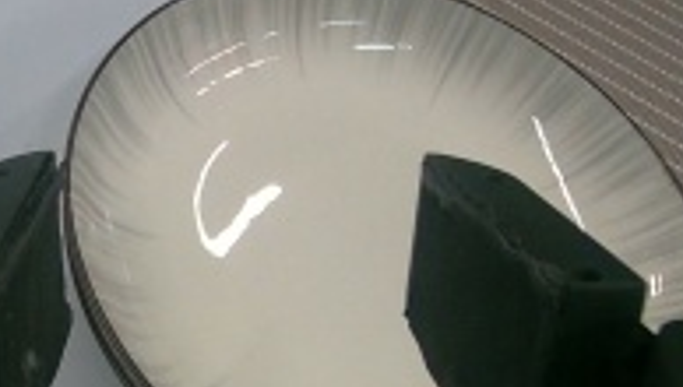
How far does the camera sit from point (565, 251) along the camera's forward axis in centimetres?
8.7

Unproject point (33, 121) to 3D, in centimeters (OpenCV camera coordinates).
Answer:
(-9.9, -2.4, 23.4)

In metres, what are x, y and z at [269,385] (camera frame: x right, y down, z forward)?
(-0.019, 0.050, 0.196)

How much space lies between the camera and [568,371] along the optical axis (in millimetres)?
82

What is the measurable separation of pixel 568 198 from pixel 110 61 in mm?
152

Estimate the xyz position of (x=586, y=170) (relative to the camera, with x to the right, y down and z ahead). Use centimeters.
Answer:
(7.6, -0.7, 26.4)

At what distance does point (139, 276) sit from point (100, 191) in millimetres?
25

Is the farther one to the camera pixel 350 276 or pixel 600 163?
pixel 600 163

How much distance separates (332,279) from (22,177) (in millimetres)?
140

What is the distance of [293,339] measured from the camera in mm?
209

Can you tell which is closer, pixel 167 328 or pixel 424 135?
pixel 167 328

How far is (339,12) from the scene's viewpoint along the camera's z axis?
263 millimetres

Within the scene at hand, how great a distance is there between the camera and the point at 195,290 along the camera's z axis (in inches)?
8.01

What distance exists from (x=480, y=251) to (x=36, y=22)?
21.7 cm

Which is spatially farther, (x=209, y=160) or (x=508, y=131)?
(x=508, y=131)

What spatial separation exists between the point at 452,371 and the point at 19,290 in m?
0.055

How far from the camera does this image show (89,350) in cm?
19.7

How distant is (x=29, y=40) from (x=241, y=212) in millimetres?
102

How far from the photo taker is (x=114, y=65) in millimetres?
208

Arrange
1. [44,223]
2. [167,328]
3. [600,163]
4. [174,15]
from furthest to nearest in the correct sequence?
1. [600,163]
2. [174,15]
3. [167,328]
4. [44,223]

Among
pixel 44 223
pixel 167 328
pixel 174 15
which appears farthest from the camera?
pixel 174 15

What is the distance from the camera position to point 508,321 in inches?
3.47

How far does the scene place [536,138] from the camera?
0.270 m
